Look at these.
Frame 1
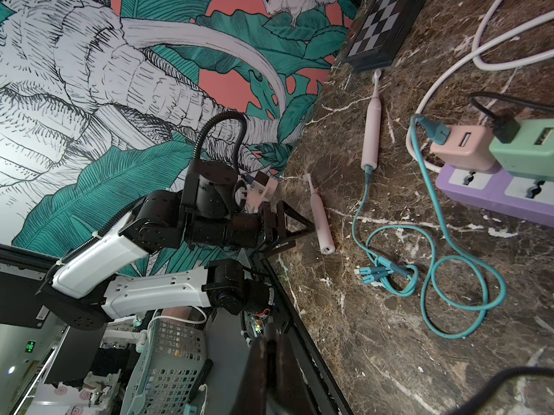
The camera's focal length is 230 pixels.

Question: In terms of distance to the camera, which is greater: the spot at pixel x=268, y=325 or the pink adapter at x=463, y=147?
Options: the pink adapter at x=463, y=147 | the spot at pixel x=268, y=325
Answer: the spot at pixel x=268, y=325

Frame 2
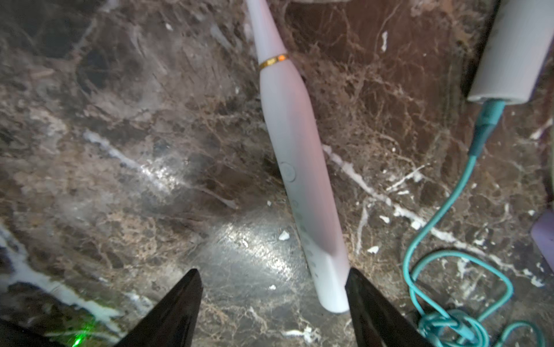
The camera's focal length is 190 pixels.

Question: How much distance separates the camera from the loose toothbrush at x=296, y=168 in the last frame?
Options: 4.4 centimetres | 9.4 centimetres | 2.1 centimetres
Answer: 9.4 centimetres

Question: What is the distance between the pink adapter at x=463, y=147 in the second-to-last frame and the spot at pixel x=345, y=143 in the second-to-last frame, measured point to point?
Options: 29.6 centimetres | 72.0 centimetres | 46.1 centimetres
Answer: 29.6 centimetres

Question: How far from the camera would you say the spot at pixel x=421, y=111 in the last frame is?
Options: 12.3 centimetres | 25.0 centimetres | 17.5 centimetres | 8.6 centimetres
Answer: 12.3 centimetres

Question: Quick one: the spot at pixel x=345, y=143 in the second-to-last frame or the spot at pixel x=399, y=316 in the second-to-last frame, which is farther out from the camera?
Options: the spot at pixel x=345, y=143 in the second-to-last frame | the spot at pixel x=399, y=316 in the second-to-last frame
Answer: the spot at pixel x=345, y=143 in the second-to-last frame

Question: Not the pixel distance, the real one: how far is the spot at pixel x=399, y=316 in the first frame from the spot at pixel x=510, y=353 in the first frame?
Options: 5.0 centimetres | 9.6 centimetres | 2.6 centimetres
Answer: 9.6 centimetres

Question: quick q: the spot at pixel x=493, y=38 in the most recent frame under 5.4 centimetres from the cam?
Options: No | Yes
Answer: No

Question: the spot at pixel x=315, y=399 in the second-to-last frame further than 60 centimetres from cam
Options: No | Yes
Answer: No

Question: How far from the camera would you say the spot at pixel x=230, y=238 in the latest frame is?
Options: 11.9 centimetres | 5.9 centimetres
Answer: 11.9 centimetres

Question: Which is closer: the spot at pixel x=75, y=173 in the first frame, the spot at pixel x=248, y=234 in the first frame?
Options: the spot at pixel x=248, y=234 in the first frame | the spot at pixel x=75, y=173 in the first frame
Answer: the spot at pixel x=248, y=234 in the first frame

